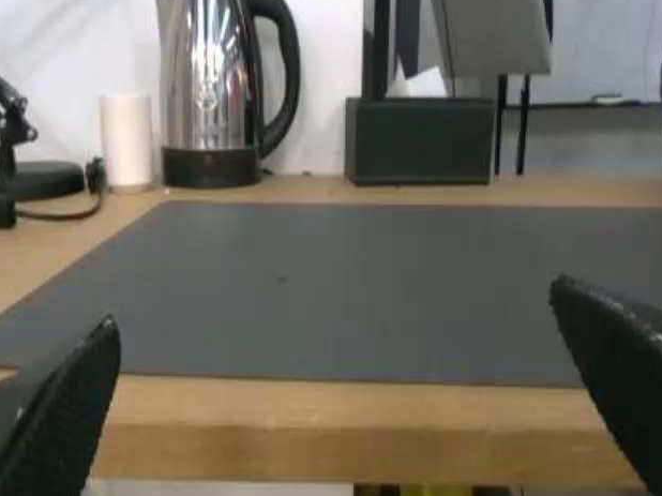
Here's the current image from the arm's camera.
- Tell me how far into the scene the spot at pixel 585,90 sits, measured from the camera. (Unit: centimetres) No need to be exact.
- Approx. 271 cm
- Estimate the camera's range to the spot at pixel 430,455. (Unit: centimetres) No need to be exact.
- Approx. 20 cm
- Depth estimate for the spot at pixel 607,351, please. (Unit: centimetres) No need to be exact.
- Approx. 11 cm
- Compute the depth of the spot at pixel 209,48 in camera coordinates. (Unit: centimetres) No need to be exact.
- Approx. 70 cm
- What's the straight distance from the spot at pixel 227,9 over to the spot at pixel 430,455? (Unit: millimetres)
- Approx. 623 mm
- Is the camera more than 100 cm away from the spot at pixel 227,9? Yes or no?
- No
